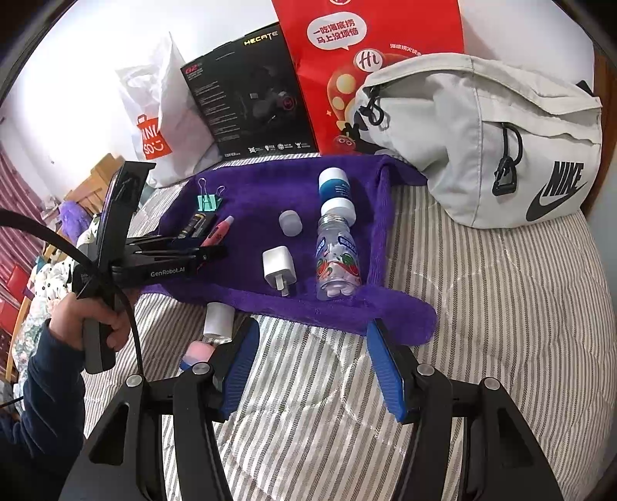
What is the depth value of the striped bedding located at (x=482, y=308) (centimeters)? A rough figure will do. 17 cm
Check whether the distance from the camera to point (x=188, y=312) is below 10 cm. nope
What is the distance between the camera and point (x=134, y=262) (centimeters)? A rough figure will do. 16 cm
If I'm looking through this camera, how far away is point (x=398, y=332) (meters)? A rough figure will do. 0.17 m
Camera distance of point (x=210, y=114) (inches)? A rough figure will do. 14 in
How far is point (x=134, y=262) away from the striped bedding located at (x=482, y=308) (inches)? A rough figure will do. 12 in
